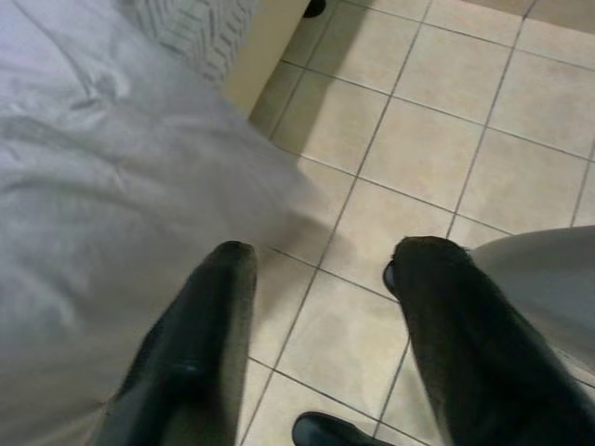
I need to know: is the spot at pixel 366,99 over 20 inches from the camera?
yes

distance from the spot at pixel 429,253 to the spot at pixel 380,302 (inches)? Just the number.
24.3

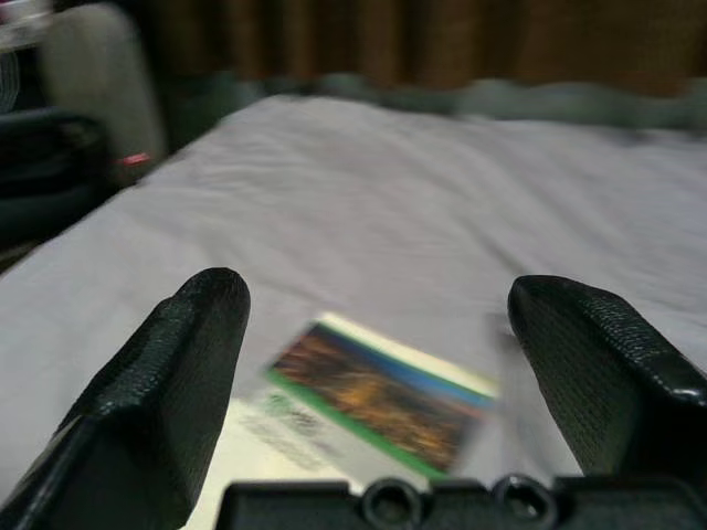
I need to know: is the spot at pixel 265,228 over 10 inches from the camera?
yes

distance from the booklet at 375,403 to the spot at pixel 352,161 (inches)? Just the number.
20.1

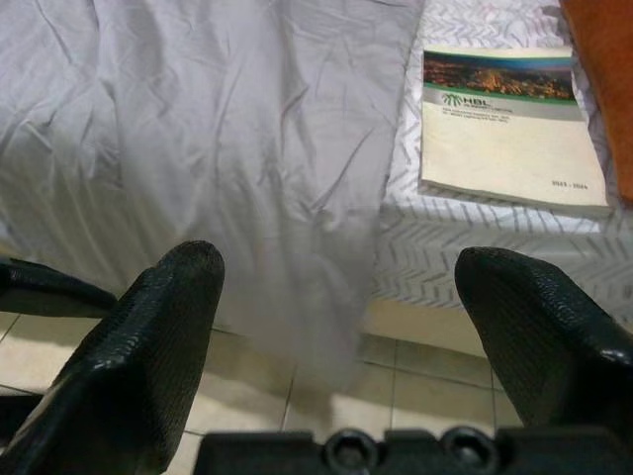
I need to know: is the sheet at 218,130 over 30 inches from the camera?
no

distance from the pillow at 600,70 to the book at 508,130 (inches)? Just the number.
5.3

